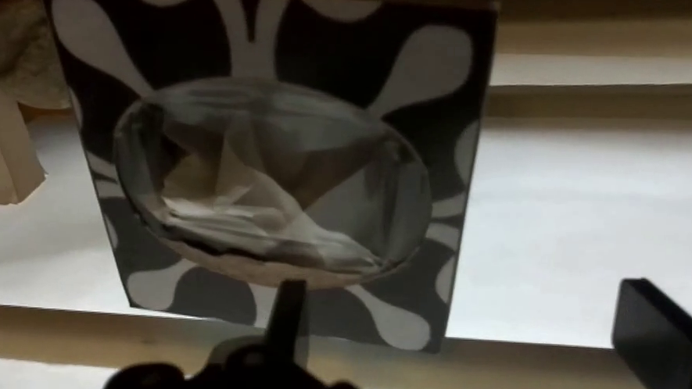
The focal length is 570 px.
Can you tell how far pixel (x=674, y=22) is from the camera in inches? Digits only. Answer: 17.2
Pixel (x=489, y=38) is less than 3.2 inches from camera, true? Answer: No
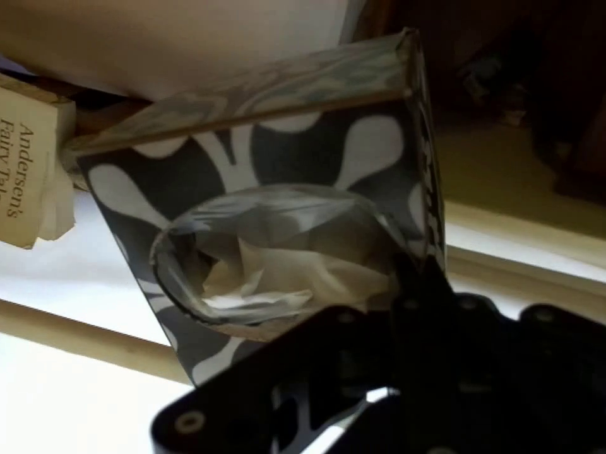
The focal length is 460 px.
Can you tell how far pixel (x=145, y=101) is from the camera in inches? Digits only. Answer: 21.6
Pixel (x=486, y=41) is less than 25 inches from camera, true? Answer: No
